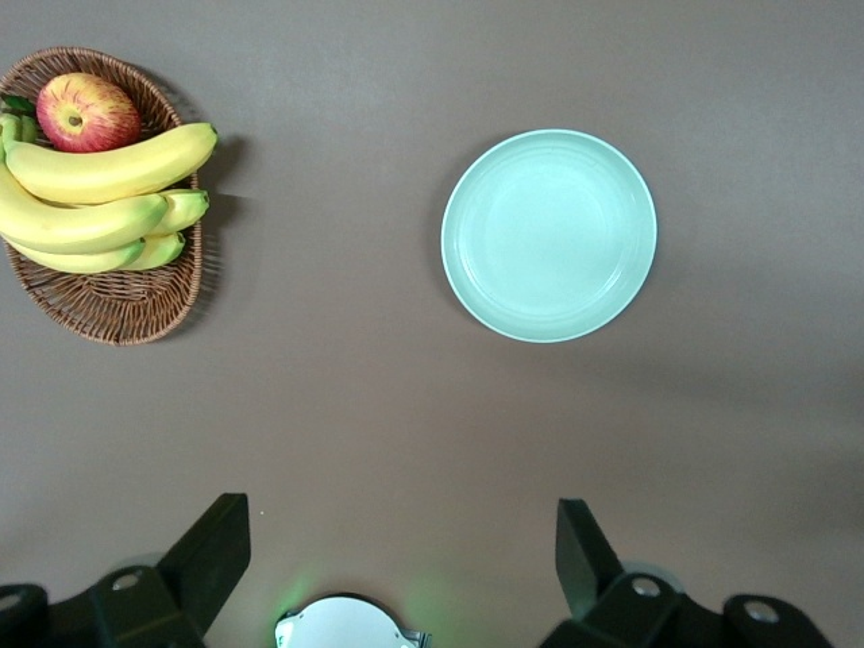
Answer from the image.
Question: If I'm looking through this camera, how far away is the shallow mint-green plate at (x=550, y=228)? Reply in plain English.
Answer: It's about 50.5 centimeters away.

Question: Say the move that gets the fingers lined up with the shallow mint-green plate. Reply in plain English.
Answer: Translate 12.0 centimeters to the right and 12.9 centimeters up.

